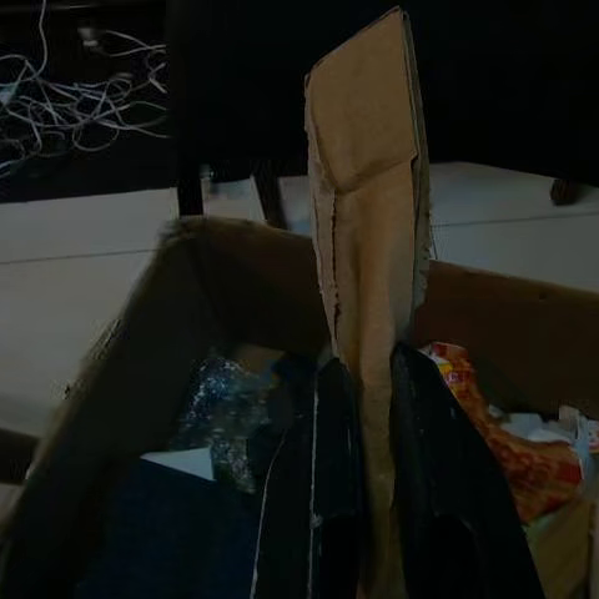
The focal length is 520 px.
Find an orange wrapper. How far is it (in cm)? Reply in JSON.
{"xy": [499, 437], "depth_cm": 33.0}
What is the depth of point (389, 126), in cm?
12.6
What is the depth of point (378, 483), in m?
0.08
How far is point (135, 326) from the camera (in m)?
0.35
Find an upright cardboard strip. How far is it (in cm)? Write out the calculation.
Location: (368, 187)
Opposite edges: (325, 308), (421, 301)
Apparent size = sqrt((421 - 325)**2 + (308 - 301)**2) = 96 px
True size ~ 2.2 cm
Distance = focal length * true size / apparent size = 520 * 2.2 / 96 = 11.9 cm
